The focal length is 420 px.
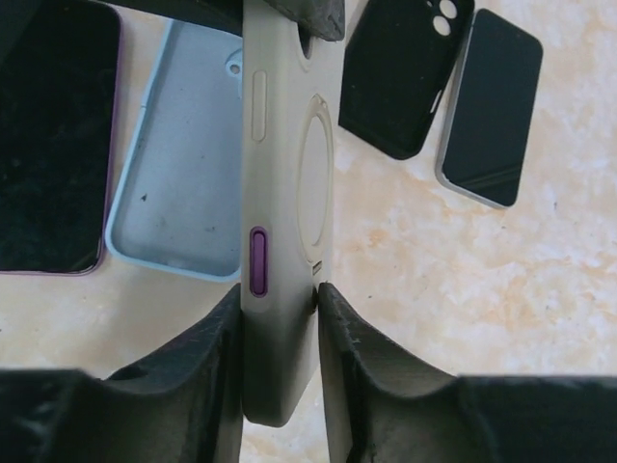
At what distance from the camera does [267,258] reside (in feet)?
0.351

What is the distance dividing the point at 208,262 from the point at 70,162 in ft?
0.287

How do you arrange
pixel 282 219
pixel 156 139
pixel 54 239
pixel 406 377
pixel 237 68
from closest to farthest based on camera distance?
pixel 406 377 < pixel 282 219 < pixel 54 239 < pixel 156 139 < pixel 237 68

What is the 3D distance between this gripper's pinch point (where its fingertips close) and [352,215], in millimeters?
133

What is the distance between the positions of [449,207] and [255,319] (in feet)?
0.750

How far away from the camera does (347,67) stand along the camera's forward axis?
0.917 ft

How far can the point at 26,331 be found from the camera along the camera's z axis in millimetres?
200

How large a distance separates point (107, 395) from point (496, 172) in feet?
1.061

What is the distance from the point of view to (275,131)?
10.3 cm

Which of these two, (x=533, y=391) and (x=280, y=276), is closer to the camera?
(x=533, y=391)

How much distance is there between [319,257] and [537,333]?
255 millimetres

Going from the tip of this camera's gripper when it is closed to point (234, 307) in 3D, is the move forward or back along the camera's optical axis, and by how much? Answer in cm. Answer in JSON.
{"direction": "back", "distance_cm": 3.3}

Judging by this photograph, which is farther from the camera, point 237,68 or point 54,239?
point 237,68

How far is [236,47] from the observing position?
0.830 ft

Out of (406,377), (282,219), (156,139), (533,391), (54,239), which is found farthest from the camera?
(156,139)

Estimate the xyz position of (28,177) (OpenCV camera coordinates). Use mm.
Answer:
(-139, -27, 201)

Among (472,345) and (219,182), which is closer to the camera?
(219,182)

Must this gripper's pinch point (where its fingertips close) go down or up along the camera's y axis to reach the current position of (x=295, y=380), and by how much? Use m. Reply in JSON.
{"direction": "down", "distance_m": 0.022}

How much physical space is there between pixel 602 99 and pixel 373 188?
0.256 m

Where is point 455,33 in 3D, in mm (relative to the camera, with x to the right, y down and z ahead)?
(111, -150, 319)

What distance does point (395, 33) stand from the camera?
0.297 m

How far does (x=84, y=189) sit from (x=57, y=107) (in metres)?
0.044

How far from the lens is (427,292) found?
28.7cm

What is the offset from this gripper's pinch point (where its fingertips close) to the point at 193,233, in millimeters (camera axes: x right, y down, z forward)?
(-56, -20, 83)

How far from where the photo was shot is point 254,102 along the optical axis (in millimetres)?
103

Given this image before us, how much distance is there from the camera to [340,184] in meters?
0.272

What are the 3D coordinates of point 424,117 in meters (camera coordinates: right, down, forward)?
(0.082, -0.081, 0.297)
